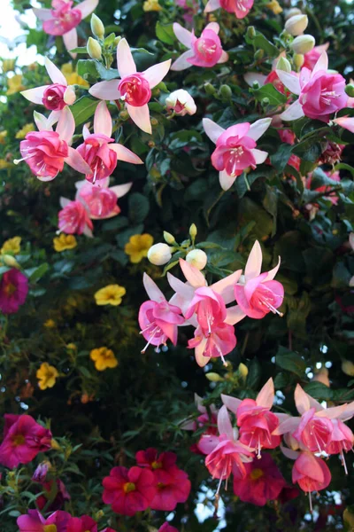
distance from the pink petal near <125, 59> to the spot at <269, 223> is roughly 24.1 centimetres
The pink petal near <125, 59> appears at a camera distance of 68.0 centimetres.
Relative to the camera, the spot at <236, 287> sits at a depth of 66.5 centimetres.
